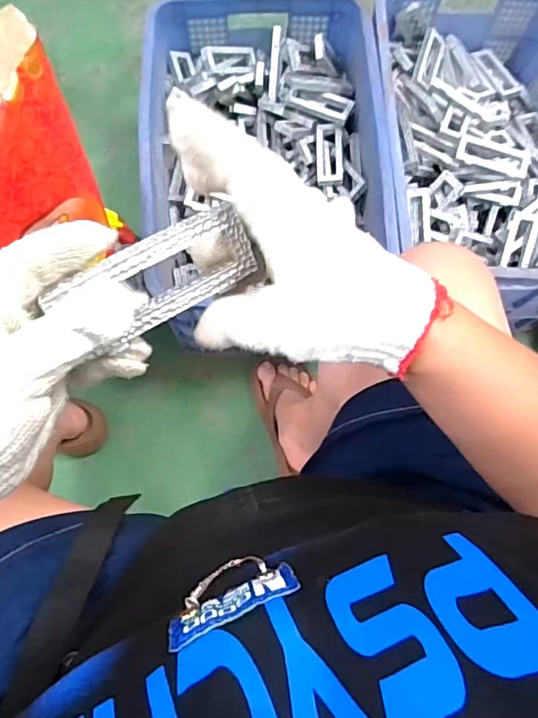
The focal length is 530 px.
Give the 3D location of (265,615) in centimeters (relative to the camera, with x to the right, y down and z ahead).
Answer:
(-0.1, 9.3, 19.0)

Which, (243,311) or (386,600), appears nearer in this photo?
(386,600)

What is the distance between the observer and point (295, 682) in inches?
6.81

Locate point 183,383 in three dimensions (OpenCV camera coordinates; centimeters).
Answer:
(-15.4, 4.3, 95.1)

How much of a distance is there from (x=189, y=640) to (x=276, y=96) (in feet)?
2.91

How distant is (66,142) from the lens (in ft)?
1.84

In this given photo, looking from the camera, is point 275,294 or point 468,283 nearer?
point 275,294

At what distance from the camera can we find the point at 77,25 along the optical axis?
1205 mm

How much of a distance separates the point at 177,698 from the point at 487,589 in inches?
4.31

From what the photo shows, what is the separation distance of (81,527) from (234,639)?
1.048 ft

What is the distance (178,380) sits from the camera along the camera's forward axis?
0.95 m

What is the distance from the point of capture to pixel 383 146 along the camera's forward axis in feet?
2.48

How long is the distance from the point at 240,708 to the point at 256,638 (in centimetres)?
2.1

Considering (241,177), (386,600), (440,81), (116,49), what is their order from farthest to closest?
(116,49)
(440,81)
(241,177)
(386,600)

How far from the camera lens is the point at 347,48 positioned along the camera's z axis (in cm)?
89.8

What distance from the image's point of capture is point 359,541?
0.713 ft

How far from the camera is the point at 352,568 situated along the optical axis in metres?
0.20

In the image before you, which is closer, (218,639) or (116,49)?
(218,639)

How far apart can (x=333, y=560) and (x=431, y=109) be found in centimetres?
81.0

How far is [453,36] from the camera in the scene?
3.034 ft

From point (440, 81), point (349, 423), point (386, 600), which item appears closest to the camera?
point (386, 600)

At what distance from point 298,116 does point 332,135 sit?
70 mm

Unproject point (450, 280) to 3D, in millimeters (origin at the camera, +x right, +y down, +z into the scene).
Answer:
(182, -79, 526)
